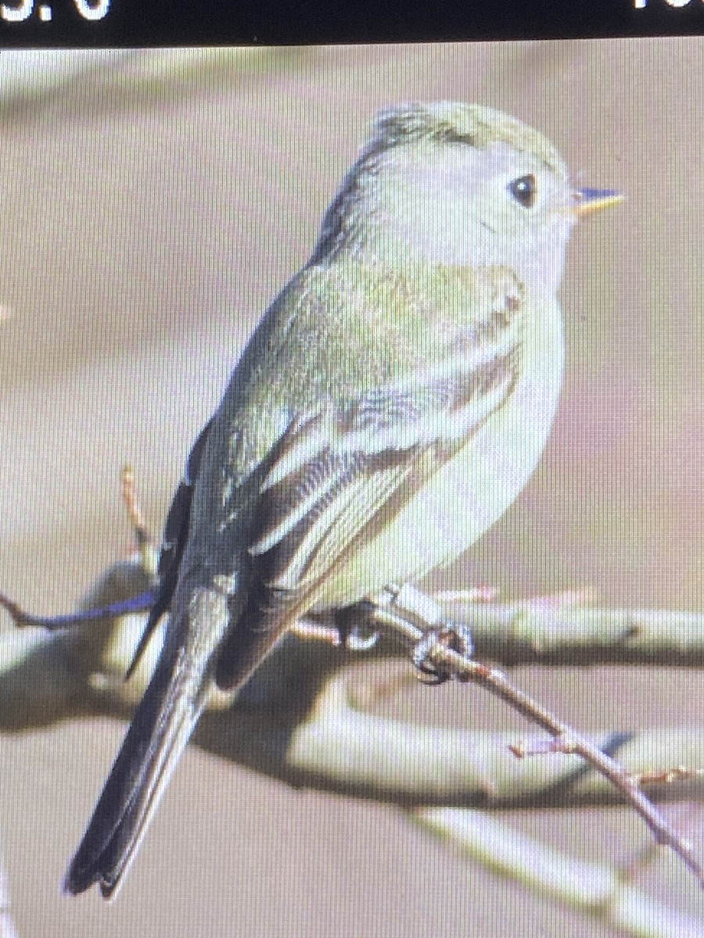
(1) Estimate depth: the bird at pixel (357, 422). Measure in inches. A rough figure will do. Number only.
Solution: 10
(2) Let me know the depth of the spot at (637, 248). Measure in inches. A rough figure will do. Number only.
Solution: 11
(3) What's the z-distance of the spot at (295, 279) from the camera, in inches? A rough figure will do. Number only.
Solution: 11
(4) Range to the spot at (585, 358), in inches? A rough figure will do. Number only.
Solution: 11
